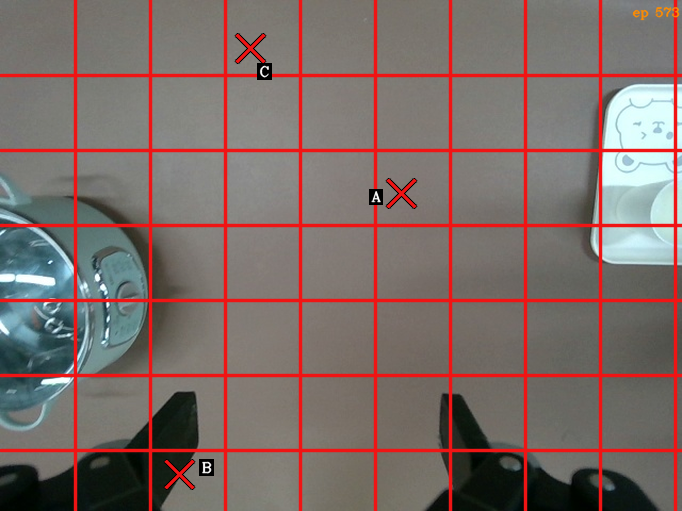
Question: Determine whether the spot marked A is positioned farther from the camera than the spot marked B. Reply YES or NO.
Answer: YES

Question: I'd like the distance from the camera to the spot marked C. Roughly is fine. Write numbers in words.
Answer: five hundred twenty-three millimetres

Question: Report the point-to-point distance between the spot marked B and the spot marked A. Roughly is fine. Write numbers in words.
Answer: four hundred fifty-eight millimetres

